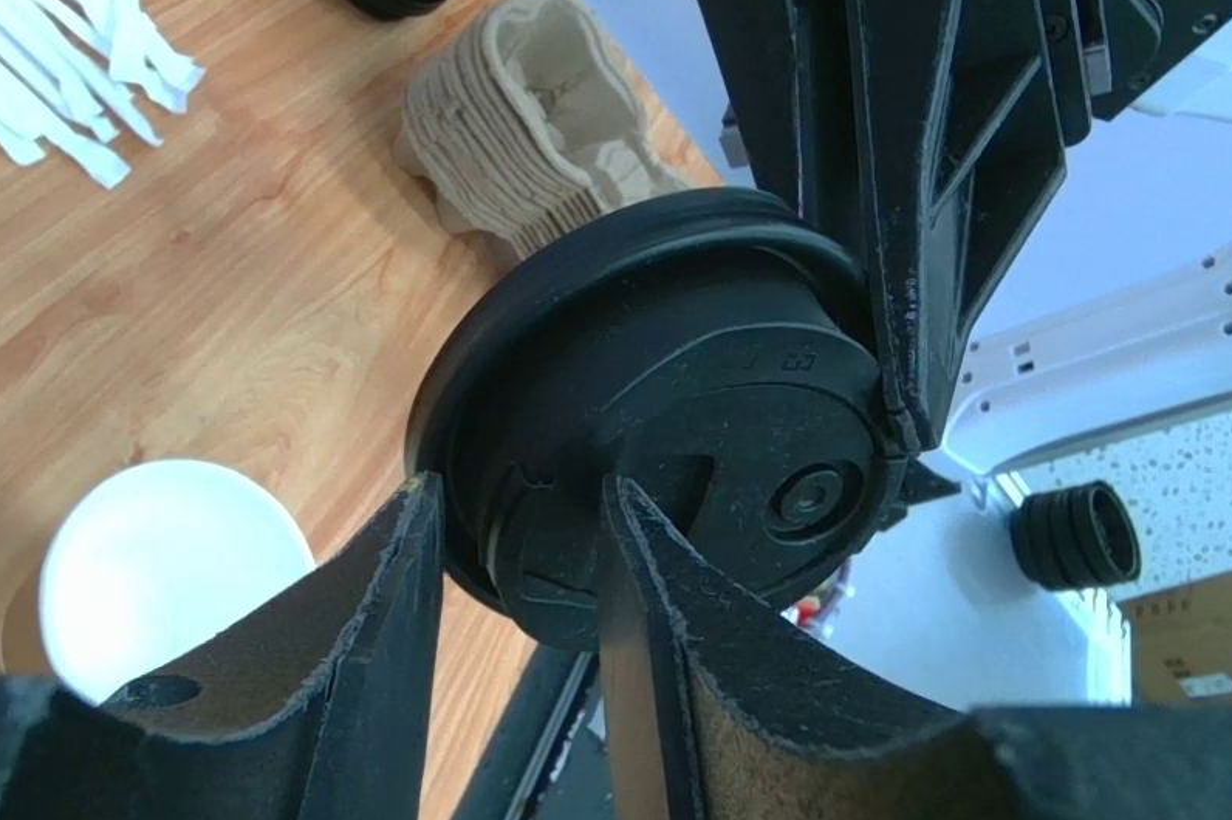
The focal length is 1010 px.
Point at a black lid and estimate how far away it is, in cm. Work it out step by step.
Position in the image: (708, 415)
Edges: (425, 471), (878, 367)
Apparent size = sqrt((878 - 425)^2 + (471 - 367)^2) = 465 px
Actual size ≈ 7.3 cm
Distance = focal length * actual size / apparent size = 1010 * 7.3 / 465 = 15.9 cm
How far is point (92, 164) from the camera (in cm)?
43.1
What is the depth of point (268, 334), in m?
0.467
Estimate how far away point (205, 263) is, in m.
0.457
